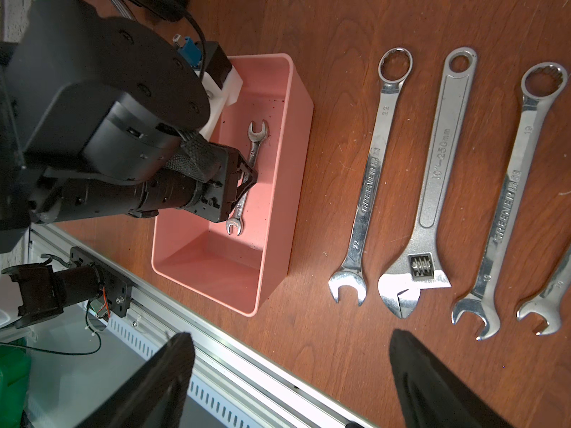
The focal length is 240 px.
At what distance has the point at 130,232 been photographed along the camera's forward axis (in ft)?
1.48

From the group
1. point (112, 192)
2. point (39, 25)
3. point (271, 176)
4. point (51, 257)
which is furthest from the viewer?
point (51, 257)

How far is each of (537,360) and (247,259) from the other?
31.4 centimetres

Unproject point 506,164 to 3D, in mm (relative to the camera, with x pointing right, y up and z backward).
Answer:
(198, 41, -204)

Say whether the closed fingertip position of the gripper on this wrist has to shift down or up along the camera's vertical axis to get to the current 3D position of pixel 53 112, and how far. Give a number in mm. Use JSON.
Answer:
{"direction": "up", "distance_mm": 88}

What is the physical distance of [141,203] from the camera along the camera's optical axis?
193 mm

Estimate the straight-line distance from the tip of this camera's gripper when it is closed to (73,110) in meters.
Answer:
0.13

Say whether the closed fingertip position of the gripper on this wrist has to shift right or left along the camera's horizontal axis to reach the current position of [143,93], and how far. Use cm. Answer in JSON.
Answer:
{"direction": "left", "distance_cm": 7.3}

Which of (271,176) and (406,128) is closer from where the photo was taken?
(406,128)

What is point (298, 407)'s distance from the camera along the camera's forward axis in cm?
32.3

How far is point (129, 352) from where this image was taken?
485mm

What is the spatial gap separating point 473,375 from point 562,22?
29.8 cm

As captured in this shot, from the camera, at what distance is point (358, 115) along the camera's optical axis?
0.26 metres

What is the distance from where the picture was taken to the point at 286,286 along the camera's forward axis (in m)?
0.32

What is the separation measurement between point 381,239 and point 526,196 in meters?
0.13

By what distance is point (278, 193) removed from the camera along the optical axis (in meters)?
0.23

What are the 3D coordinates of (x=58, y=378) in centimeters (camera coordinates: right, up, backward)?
(-55.3, -37.5, -61.7)

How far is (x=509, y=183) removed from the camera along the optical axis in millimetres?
198

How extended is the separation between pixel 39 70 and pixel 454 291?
1.042 feet

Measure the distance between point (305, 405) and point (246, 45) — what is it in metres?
0.45

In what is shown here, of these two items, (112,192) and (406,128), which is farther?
(406,128)

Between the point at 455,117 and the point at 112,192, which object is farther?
the point at 455,117

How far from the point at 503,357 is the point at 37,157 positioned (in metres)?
0.36

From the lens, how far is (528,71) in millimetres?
187

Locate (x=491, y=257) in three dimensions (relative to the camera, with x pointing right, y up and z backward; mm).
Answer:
(187, -37, -209)

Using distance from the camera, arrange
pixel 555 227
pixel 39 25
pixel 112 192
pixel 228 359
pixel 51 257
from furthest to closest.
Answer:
pixel 51 257, pixel 228 359, pixel 555 227, pixel 112 192, pixel 39 25

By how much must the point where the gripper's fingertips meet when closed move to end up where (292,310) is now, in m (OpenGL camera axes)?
(0.004, -0.068, -0.219)
